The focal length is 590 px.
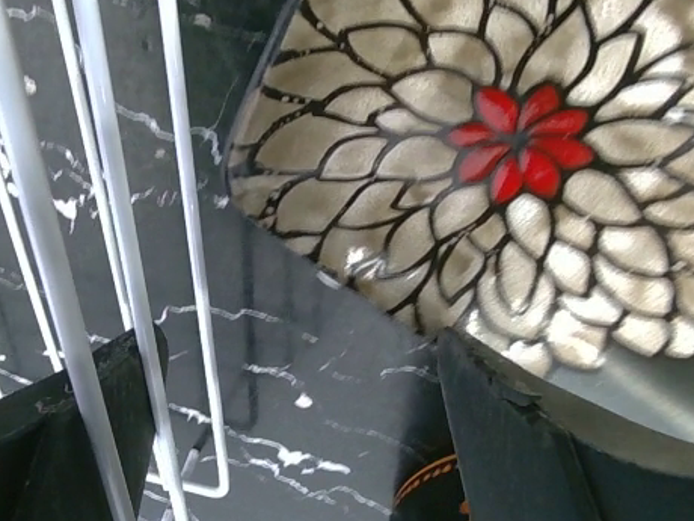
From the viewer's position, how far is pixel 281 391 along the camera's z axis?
0.647 feet

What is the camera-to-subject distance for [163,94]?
0.147 m

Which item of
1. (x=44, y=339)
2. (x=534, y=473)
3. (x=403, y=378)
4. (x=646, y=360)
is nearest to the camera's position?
(x=534, y=473)

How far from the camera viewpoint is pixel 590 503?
72 mm

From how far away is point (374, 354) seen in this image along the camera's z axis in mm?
180

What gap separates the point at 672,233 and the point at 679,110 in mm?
30

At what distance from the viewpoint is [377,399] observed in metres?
0.190

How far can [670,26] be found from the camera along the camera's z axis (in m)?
0.115

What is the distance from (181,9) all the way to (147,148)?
39 millimetres

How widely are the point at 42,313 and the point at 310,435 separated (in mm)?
104

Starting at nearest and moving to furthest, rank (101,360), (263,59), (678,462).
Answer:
(678,462) < (101,360) < (263,59)

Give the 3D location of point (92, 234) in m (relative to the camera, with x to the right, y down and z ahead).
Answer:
(-0.079, -0.008, 0.177)

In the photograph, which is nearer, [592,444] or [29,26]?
[592,444]

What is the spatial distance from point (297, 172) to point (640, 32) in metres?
0.081

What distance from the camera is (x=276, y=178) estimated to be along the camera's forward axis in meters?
0.153

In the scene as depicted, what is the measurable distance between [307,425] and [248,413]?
2.2 centimetres

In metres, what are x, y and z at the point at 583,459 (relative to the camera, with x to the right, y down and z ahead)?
(0.029, 0.025, 0.075)

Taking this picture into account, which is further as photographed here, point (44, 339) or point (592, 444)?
point (44, 339)

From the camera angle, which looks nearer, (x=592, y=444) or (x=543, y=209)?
(x=592, y=444)

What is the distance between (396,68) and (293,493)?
16.7 cm

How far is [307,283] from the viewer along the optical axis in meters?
0.171

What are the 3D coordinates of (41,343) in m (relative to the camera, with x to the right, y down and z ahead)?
(-0.113, 0.031, 0.210)

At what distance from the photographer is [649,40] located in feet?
0.386
